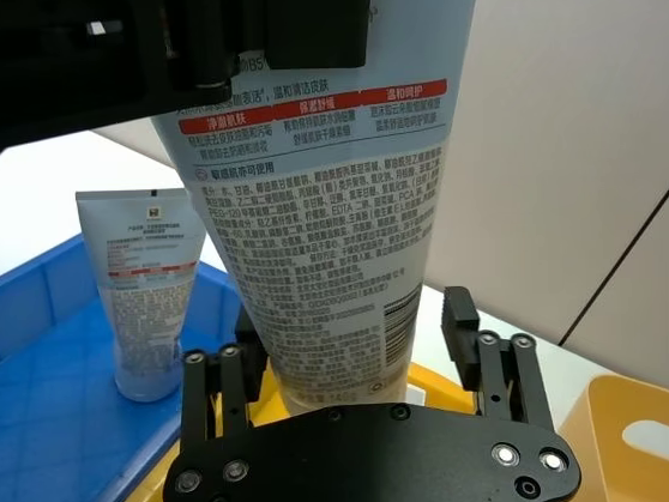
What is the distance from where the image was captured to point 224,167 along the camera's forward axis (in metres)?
0.096

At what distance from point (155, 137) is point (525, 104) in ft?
1.538

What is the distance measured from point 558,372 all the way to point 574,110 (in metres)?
0.257

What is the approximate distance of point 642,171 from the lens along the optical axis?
0.391 metres

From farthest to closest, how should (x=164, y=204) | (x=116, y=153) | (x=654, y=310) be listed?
1. (x=116, y=153)
2. (x=654, y=310)
3. (x=164, y=204)

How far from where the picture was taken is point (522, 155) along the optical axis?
1.424 ft

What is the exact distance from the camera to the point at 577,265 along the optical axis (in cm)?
45.5

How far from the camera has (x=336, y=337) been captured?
0.136m

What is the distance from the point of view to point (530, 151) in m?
0.429

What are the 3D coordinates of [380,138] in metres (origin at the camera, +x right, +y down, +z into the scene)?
(0.009, -0.023, 0.097)

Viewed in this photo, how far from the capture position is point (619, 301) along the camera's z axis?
0.451 m

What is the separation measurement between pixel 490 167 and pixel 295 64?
1.341ft

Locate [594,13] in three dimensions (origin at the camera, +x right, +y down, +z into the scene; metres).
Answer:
(0.201, -0.184, 0.358)

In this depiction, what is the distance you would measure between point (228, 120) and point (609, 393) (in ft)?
1.140

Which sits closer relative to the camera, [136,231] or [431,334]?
[136,231]

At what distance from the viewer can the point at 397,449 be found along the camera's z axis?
0.110m

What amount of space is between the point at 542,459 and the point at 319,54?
10.1 cm

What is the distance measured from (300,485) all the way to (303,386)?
0.049 metres

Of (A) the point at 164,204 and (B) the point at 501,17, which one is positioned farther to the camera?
(B) the point at 501,17

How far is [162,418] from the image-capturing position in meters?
0.340

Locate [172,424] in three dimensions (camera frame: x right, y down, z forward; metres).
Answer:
(-0.093, 0.099, 0.270)

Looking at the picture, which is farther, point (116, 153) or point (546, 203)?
point (116, 153)

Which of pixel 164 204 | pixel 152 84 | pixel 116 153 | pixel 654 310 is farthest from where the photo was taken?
pixel 116 153
